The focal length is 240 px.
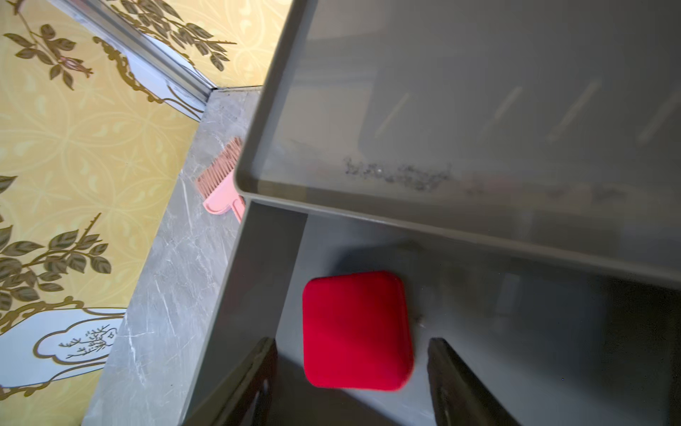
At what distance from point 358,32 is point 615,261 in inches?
5.21

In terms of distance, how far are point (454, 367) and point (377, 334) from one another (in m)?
0.046

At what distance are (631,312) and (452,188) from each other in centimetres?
9.4

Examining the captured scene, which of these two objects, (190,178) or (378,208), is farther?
(190,178)

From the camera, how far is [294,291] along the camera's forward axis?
0.166 meters

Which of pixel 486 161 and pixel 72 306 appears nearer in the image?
pixel 486 161

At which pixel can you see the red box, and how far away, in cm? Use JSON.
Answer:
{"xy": [355, 332], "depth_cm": 11.4}

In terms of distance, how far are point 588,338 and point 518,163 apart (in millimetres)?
85

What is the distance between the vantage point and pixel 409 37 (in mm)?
110

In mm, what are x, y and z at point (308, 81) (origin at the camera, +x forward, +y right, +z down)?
(129, -21, -66)

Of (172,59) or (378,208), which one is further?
(172,59)

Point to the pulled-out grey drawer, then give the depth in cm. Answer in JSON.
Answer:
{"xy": [258, 281], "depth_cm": 14.6}

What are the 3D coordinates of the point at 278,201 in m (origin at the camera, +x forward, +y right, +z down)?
(0.111, -0.032, -0.005)

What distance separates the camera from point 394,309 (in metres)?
0.114

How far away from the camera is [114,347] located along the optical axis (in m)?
0.469

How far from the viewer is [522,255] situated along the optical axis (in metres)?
0.073

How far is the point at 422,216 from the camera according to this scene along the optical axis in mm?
87

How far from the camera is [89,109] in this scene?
1.438 feet

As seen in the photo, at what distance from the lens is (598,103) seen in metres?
0.074
